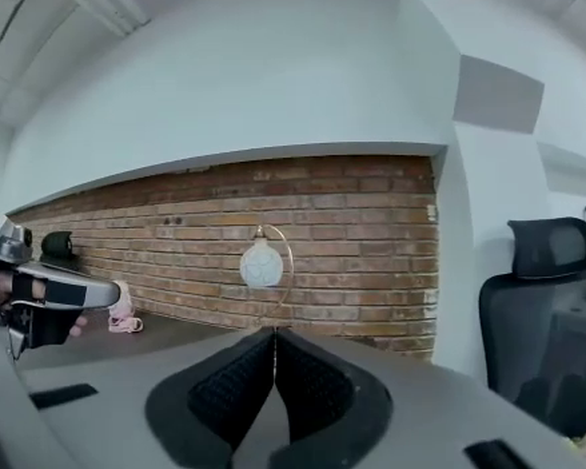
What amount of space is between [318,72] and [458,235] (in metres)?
0.750

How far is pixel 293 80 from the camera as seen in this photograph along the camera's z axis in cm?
64.0

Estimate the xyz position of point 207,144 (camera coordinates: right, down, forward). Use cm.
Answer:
(-31.3, -33.2, 66.5)

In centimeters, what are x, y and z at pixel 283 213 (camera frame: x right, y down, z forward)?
(-3.5, -8.1, 75.7)

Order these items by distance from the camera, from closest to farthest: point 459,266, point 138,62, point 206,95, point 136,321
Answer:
1. point 459,266
2. point 136,321
3. point 206,95
4. point 138,62

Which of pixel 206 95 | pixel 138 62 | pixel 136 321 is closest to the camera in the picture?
pixel 136 321

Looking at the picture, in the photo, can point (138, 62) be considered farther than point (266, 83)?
Yes

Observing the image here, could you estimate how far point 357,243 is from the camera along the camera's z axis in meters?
0.712

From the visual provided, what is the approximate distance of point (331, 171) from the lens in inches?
29.25

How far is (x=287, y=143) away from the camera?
62.6 cm

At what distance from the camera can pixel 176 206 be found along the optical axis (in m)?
0.826

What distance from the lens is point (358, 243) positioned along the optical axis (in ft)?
2.335

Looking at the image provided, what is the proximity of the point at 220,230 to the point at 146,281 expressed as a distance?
487mm

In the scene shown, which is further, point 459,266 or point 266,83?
point 266,83

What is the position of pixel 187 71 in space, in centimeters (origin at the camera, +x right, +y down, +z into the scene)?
(-48.6, -77.0, 71.0)

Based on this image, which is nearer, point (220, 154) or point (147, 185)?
point (220, 154)

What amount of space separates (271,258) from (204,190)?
47.3cm

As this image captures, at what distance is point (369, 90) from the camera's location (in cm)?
60.4

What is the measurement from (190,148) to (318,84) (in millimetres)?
537

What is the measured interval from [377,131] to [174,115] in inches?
31.85

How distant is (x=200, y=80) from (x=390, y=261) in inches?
42.26

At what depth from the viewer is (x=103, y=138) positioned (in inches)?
30.08

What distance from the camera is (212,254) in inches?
30.90
